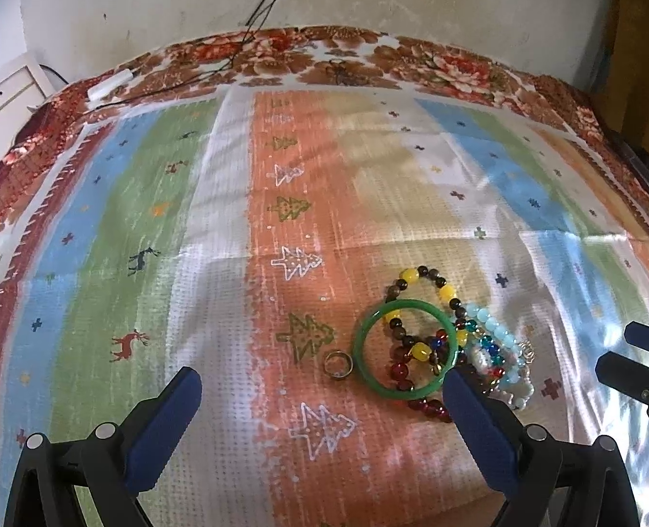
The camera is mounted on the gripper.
Can you tell me which is farther away, the point at [209, 62] or the point at [466, 302]? Answer: the point at [209, 62]
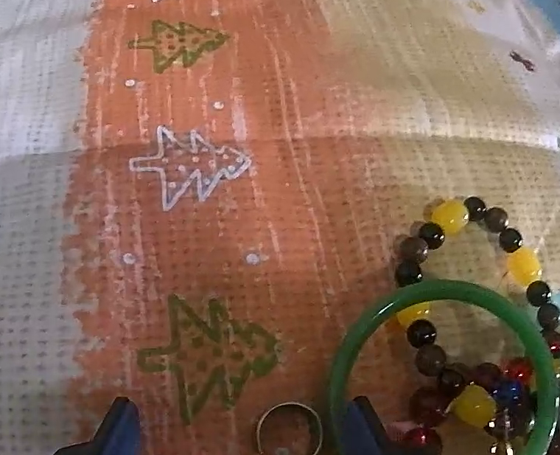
Can you tell me which is farther away, the point at [303, 39] or the point at [62, 245]? Answer: the point at [303, 39]
